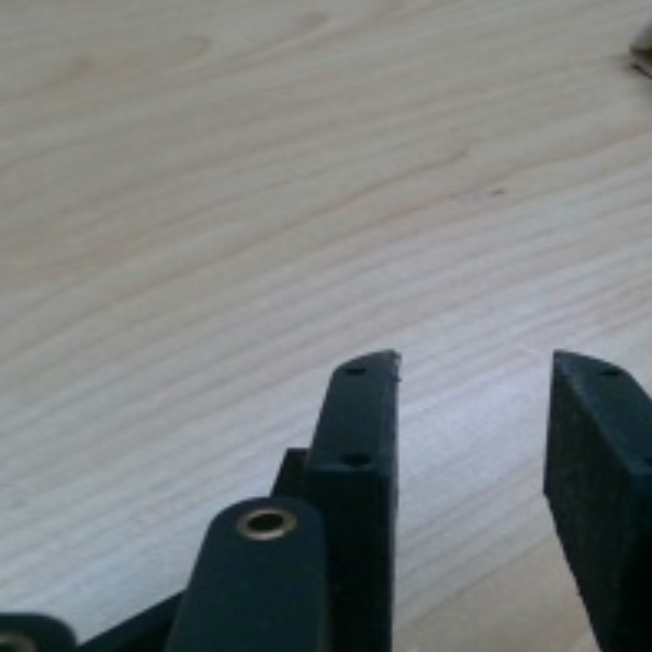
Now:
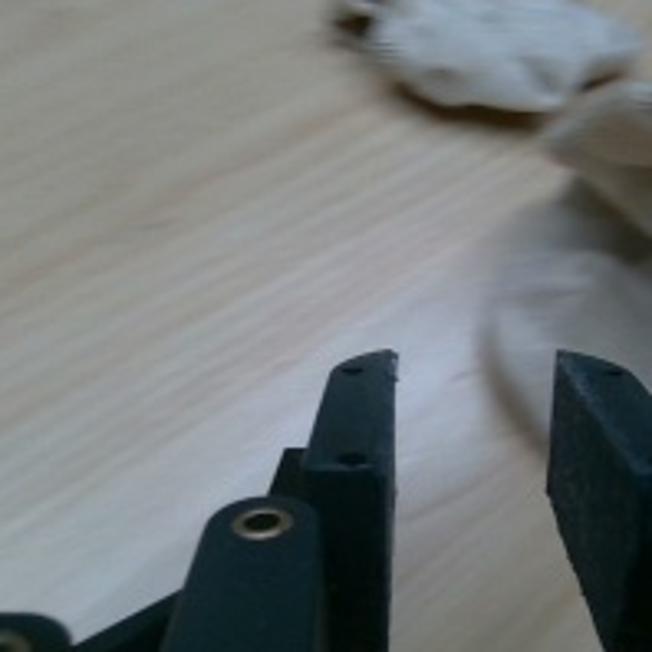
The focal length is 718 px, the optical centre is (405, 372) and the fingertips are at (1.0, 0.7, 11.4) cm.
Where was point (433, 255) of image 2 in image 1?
out of view
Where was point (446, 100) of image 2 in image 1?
out of view
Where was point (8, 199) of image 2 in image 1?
[371, 148]
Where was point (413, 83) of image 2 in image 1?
out of view
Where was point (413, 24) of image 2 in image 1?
out of view
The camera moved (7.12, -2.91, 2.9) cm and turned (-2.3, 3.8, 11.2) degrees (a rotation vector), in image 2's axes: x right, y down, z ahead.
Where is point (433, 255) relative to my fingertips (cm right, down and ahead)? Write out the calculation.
Match in image 1: out of view, so can't triangulate
Depth by eye ≈ 20.0 cm
Right of the camera = (x - centre x) · depth / focal length = (433 - 405) · 20.0 / 718 = 0.8 cm
Down from the camera = (y - centre y) · depth / focal length = (255 - 372) · 20.0 / 718 = -3.3 cm
Offset = (right, down, depth) - fingertips = (0.8, -3.3, 20.0) - (1.0, 0.7, 11.4) = (-0.2, -4.0, 8.6) cm
Between the fingers? no
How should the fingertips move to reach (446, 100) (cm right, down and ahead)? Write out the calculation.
Match in image 1: out of view, so can't triangulate
Depth by eye ≈ 22.7 cm
Right of the camera = (x - centre x) · depth / focal length = (446 - 405) · 22.7 / 718 = 1.3 cm
Down from the camera = (y - centre y) · depth / focal length = (100 - 372) · 22.7 / 718 = -8.6 cm
Offset = (right, down, depth) - fingertips = (1.3, -8.6, 22.7) - (1.0, 0.7, 11.4) = (0.3, -9.3, 11.3) cm
Between the fingers? no
